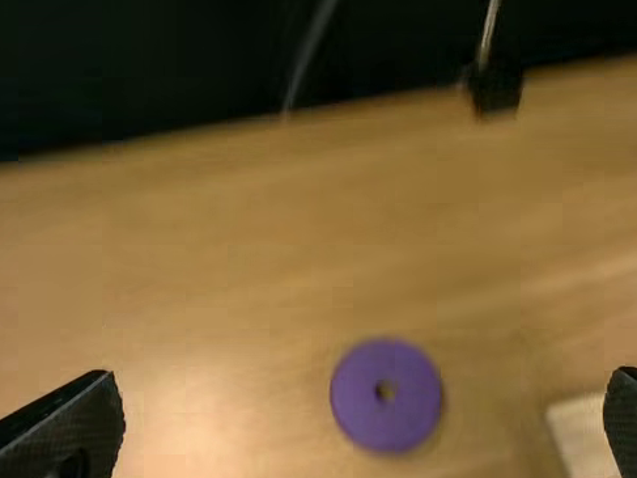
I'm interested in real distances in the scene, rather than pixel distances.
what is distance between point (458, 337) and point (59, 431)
A straight line from point (458, 337) to point (59, 431) would be 344 millimeters long.
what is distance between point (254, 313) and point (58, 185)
A straight line from point (254, 313) to point (58, 185) would be 240 millimeters long.
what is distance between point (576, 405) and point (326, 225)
A straight line from point (576, 405) to point (326, 225) would be 235 millimeters long.
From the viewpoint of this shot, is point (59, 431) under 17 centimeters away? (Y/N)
Y.
